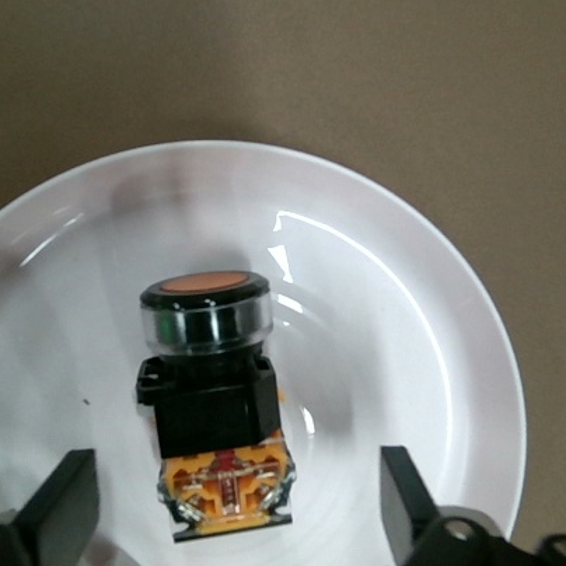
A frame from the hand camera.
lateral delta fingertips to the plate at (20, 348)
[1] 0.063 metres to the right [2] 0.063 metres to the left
[2] 0.063 metres to the left
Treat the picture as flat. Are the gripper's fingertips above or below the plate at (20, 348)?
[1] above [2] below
[2] below
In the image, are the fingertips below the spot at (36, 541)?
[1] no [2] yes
[1] no
